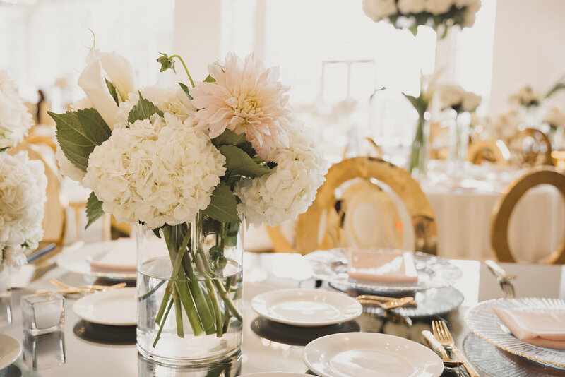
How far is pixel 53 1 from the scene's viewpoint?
10.1 metres

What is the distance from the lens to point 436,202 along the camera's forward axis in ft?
8.50

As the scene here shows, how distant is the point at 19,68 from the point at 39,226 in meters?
10.7

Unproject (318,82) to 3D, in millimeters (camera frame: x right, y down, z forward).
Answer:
(579, -1727, 8953)

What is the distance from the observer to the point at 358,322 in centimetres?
96

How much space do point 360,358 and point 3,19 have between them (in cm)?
1151

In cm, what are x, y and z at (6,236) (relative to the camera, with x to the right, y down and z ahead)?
(-40, 7, 79)

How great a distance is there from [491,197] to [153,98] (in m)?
2.26

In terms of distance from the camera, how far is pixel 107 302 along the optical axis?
3.22ft

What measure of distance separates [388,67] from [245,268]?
773cm

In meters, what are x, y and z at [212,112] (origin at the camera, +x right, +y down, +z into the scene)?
(-0.08, -0.09, 0.65)

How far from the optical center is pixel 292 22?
8742mm

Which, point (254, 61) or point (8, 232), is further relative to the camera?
point (8, 232)

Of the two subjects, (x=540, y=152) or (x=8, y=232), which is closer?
(x=8, y=232)

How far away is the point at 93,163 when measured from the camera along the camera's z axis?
644 millimetres

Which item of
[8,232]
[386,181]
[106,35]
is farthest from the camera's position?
[106,35]

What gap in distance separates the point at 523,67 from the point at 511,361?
7927 millimetres

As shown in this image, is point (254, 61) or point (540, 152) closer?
point (254, 61)

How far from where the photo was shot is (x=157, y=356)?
740 mm

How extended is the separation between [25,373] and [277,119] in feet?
1.56

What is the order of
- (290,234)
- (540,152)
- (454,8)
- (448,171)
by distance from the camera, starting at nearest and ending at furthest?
1. (290,234)
2. (454,8)
3. (448,171)
4. (540,152)

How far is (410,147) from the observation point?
115 inches

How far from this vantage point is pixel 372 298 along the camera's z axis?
1066mm
